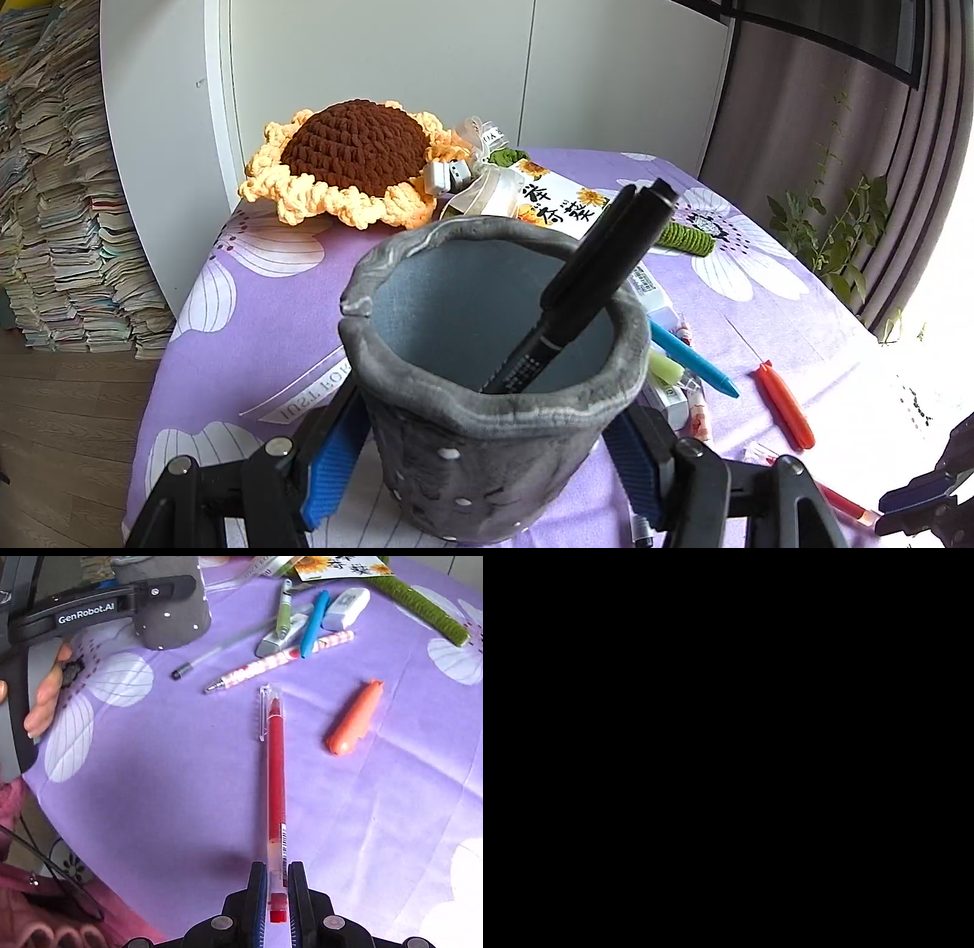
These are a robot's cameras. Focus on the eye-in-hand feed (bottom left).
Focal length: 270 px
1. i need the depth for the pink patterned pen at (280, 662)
Roughly 19.5 cm.
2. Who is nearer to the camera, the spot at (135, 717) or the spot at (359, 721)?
The spot at (359, 721) is nearer the lens.
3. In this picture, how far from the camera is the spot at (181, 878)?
It's about 13.5 cm away.
